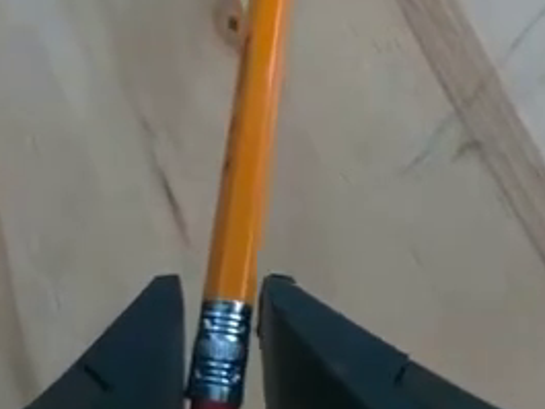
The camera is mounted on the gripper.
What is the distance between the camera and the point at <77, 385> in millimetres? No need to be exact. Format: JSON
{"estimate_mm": 67}
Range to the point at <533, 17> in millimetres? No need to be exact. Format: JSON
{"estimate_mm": 155}
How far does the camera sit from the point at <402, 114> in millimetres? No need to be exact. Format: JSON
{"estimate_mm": 148}
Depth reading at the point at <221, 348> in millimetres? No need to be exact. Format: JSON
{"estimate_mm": 95}
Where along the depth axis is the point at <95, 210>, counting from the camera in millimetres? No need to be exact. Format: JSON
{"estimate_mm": 136}
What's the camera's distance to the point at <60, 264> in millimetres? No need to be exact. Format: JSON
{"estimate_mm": 133}
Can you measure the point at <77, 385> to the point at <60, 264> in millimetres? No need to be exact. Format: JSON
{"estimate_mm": 71}
